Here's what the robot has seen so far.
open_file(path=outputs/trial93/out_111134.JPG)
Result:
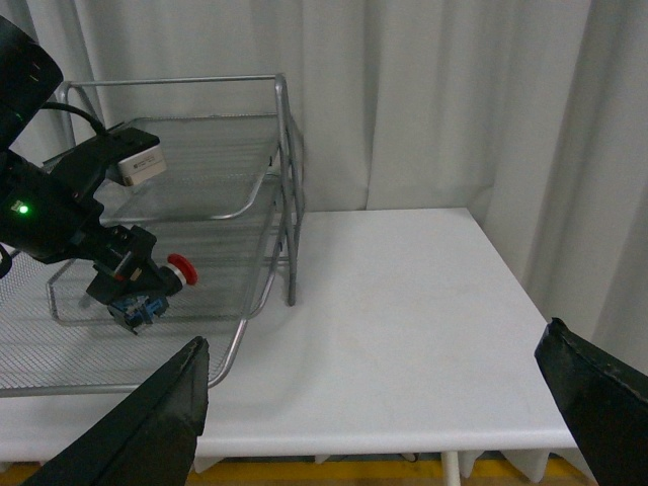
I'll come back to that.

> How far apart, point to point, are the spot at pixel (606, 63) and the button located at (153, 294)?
0.697 m
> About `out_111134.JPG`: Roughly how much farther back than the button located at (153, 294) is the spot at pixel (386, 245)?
0.288 m
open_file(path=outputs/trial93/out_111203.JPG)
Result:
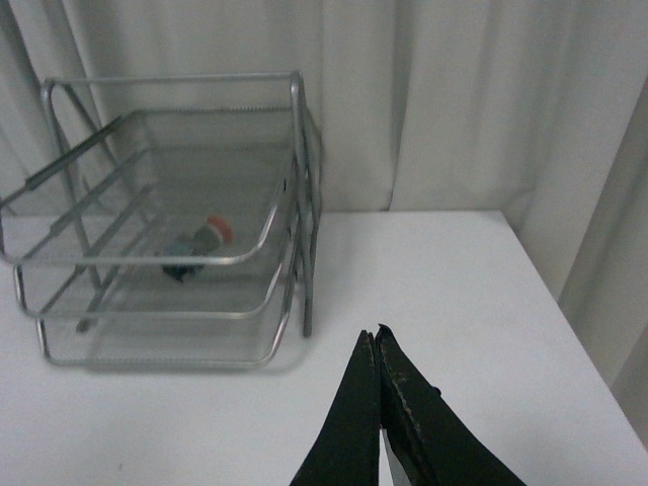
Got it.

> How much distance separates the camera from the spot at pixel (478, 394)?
0.404 m
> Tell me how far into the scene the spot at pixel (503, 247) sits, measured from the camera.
0.593 m
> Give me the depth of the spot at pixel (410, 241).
0.610 m
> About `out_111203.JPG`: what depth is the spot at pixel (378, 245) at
0.605 m
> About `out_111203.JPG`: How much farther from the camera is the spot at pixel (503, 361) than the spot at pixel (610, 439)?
0.071 m
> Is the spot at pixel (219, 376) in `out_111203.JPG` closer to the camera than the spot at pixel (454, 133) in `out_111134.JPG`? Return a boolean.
true
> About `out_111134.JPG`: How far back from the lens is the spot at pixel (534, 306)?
0.507 m
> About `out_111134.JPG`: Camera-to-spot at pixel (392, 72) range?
0.605 m
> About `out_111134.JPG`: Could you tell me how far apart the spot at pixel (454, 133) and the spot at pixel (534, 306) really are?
0.307 m
